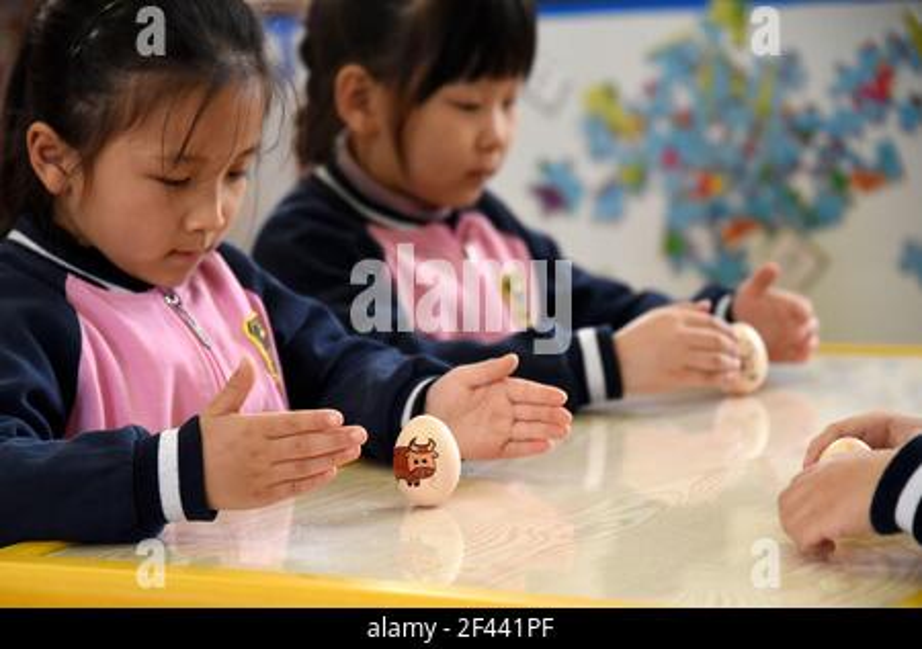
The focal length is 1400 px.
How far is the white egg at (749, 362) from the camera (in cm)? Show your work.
Edge pixels: (747, 323), (744, 395)
True size ≈ 6.5 cm
Size in pixels = √((747 - 744)² + (395 - 323)²) = 72 px
Depth = focal length · true size / size in pixels = 1400 · 6.5 / 72 = 126.4 cm
